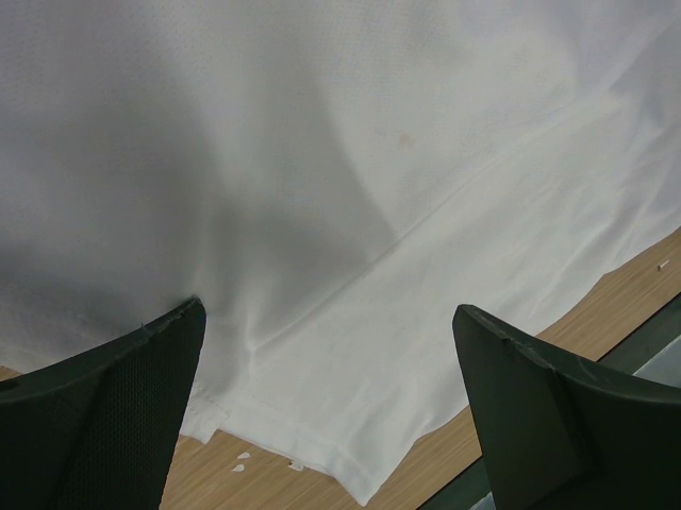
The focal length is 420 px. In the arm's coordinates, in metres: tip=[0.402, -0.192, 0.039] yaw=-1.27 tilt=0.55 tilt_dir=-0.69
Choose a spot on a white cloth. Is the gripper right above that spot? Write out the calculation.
White cloth: pixel (338, 170)
Going straight down, the gripper lands at: (305, 273)
Error right in the image: about 0.013 m
Error up in the image: about 0.042 m
Image right, in the arm's axes = (cos(yaw), sin(yaw)) = (cos(-1.27), sin(-1.27)) = (0.296, -0.955)
Image up, in the arm's axes = (-sin(yaw), cos(yaw)) = (0.955, 0.296)
Move = error right * image right + error up * image up = 0.013 * (0.296, -0.955) + 0.042 * (0.955, 0.296) = (0.044, 0.000) m
Goal = tip + move = (0.402, -0.192) + (0.044, 0.000) = (0.446, -0.192) m
Length of the move = sqrt(0.044^2 + 0.000^2) = 0.044 m
Lined up (within 0.02 m)? 0.044 >= 0.02, so no
